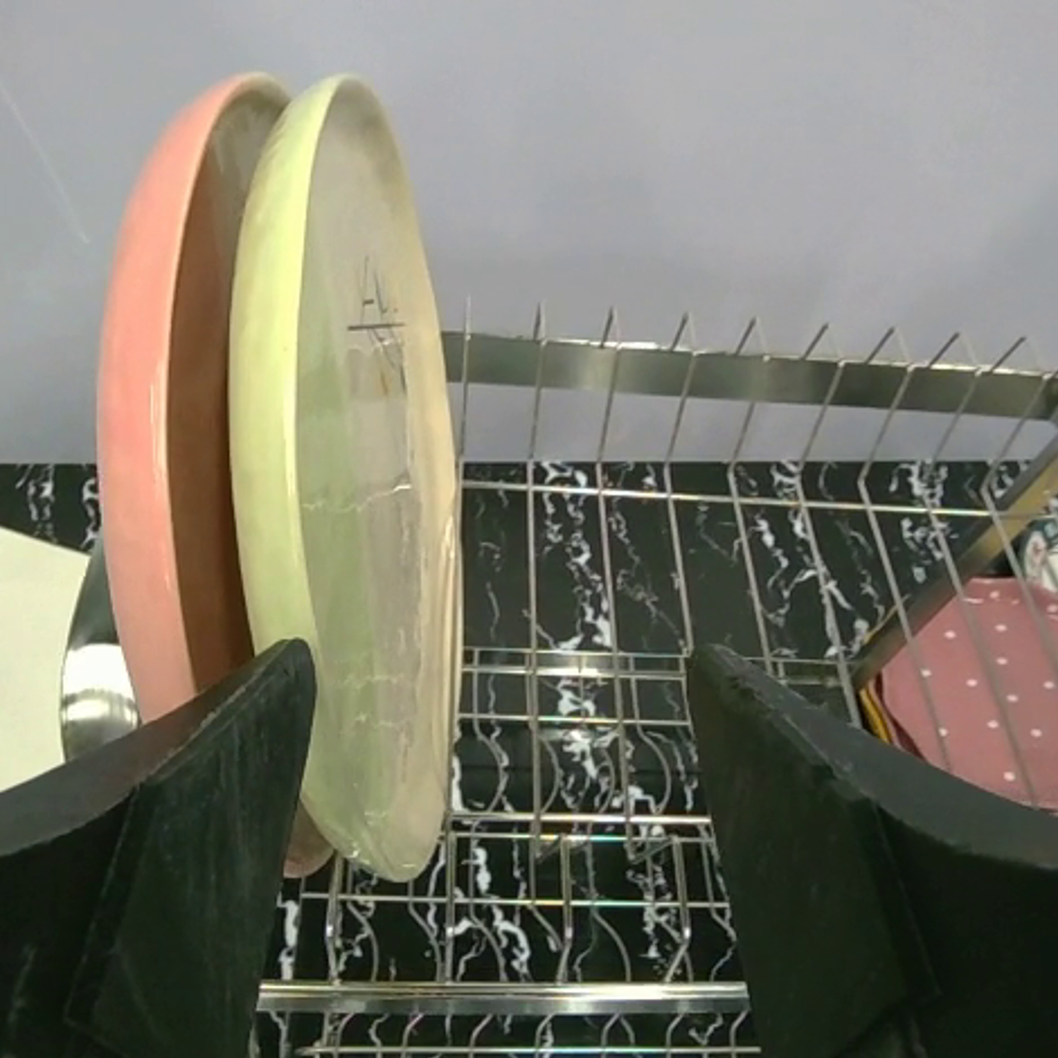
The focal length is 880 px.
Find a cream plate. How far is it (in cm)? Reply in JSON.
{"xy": [374, 395], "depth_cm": 24.2}
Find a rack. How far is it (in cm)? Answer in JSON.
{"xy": [566, 933], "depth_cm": 56.9}
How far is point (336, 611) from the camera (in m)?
0.17
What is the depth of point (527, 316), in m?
0.67
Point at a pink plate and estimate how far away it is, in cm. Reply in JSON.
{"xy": [1020, 698], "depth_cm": 65.7}
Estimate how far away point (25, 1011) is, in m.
0.06
